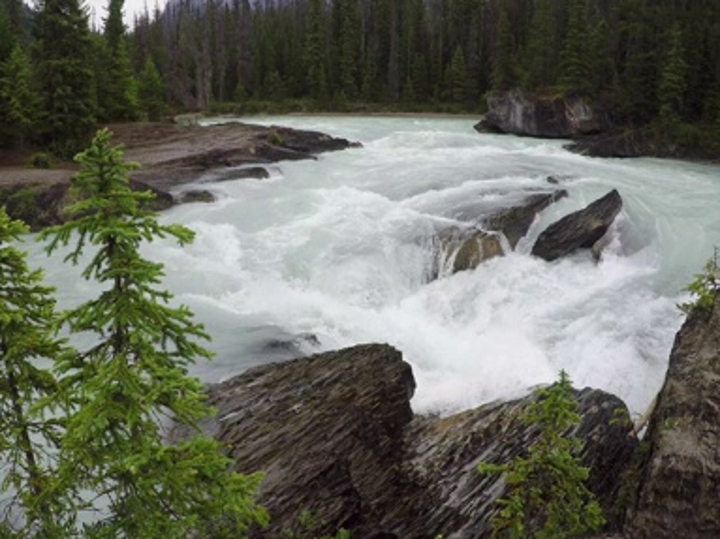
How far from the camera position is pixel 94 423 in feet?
17.6

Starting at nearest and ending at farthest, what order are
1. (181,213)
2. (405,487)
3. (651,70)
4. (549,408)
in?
(549,408), (405,487), (181,213), (651,70)

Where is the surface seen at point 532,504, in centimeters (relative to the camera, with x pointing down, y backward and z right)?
(284, -843, 208)

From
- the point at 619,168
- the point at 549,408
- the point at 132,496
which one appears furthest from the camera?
the point at 619,168

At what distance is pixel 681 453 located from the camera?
31.1 feet

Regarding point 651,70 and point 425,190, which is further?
point 651,70

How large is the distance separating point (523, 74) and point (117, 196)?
68811 mm

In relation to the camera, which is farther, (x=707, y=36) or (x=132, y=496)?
(x=707, y=36)

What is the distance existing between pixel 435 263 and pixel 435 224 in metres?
1.96

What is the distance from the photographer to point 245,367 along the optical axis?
49.2 ft

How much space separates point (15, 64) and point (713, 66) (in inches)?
1893

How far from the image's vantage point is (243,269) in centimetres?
2117

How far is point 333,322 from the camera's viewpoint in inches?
710

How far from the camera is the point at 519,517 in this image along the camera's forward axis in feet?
25.0

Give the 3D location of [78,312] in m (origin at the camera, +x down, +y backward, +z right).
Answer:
(0.38, -5.89, -2.48)

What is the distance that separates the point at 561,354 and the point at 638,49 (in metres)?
44.5

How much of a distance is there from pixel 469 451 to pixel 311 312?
878 centimetres

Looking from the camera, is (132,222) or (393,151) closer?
(132,222)

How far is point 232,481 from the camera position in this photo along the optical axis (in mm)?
5900

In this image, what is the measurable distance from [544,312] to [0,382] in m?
14.7

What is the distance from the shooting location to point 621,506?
9246 millimetres

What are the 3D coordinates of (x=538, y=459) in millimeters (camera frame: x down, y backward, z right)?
(2144, -7870, 2003)

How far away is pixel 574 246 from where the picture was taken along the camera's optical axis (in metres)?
21.6
